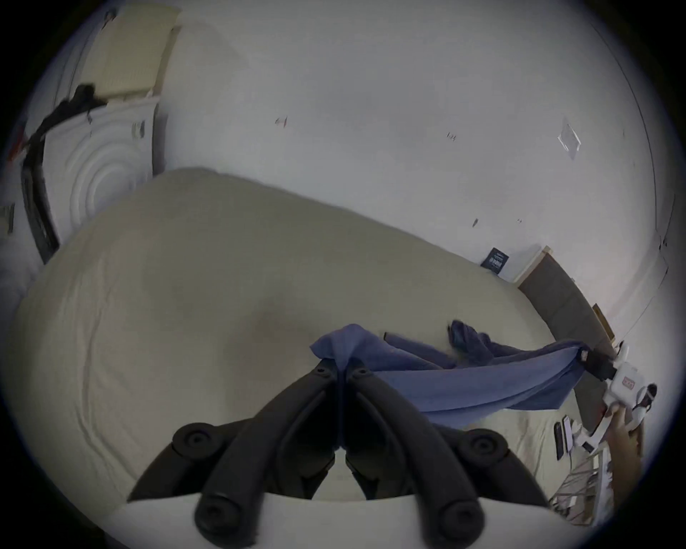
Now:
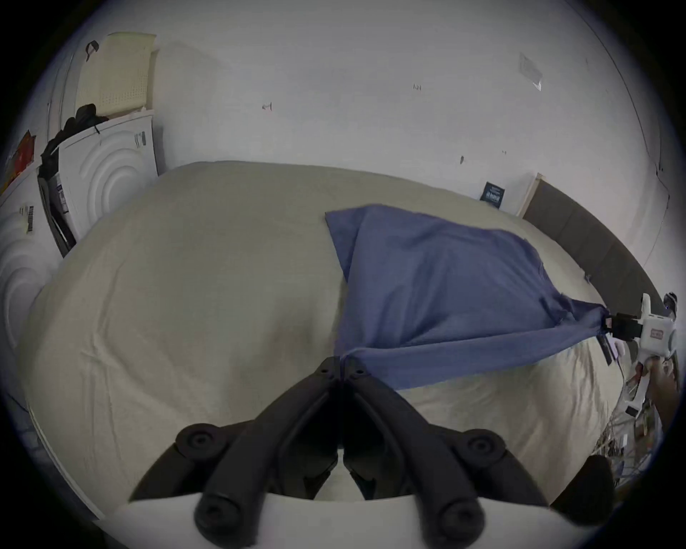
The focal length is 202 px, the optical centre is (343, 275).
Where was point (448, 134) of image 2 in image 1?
[468, 195]
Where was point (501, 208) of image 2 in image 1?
[500, 274]
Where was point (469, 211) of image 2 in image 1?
[468, 290]
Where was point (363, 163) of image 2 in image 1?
[372, 208]
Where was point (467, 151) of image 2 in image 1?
[482, 215]
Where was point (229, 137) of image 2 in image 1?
[235, 147]
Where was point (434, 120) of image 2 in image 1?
[458, 178]
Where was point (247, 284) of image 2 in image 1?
[224, 405]
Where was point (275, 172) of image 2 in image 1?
[274, 207]
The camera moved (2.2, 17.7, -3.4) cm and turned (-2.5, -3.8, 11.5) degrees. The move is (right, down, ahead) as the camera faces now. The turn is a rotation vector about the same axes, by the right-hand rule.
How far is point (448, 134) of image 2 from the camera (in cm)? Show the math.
Same point in image 1: (468, 195)
Lens distortion: too large to triangulate
Depth ≈ 74.4 cm
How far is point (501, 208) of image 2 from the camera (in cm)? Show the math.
Same point in image 1: (500, 274)
Lens distortion: too large to triangulate
Depth ≈ 100.2 cm
